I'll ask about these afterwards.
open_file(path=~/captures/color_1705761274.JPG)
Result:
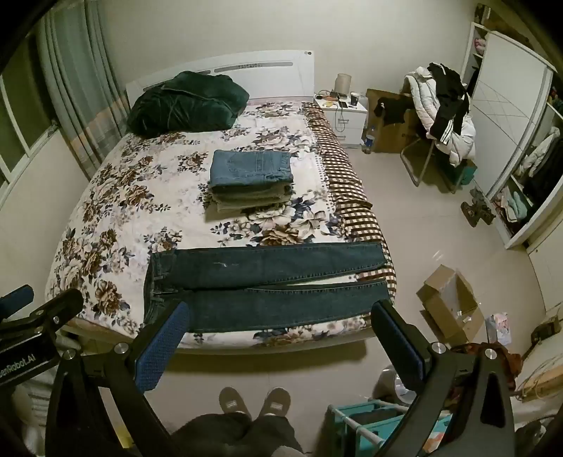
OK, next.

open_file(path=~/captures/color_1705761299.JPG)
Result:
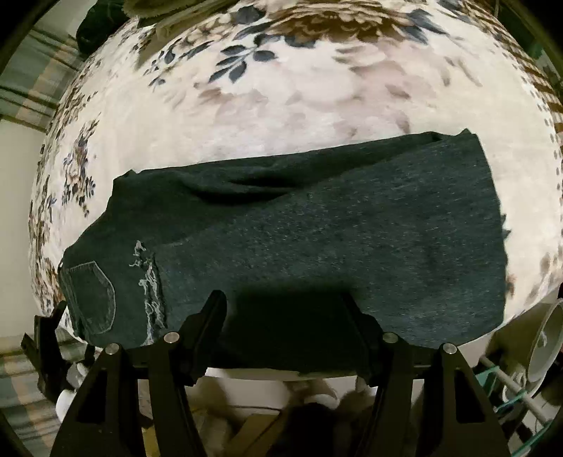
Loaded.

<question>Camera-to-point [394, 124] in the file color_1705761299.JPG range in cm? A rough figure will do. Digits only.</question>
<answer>16</answer>
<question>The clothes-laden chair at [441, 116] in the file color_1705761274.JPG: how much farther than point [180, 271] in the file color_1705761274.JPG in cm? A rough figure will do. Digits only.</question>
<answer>34</answer>
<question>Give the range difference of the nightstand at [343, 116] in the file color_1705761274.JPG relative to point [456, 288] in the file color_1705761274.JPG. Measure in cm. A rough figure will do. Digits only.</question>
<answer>66</answer>
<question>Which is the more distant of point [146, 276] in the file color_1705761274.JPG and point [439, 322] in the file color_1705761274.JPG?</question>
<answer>point [439, 322] in the file color_1705761274.JPG</answer>
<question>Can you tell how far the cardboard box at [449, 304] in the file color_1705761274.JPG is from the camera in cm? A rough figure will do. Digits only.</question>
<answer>95</answer>
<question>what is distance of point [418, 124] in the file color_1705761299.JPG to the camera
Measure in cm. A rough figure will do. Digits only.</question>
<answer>15</answer>
